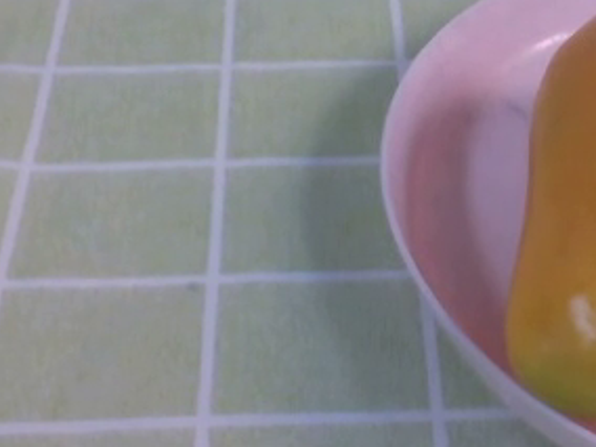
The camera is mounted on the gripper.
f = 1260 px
camera-to-pixel 313,414 distance: 10.6 in.
pixel 53,103 depth estimate: 13.7 in.
pixel 30,15 camera depth: 14.9 in.
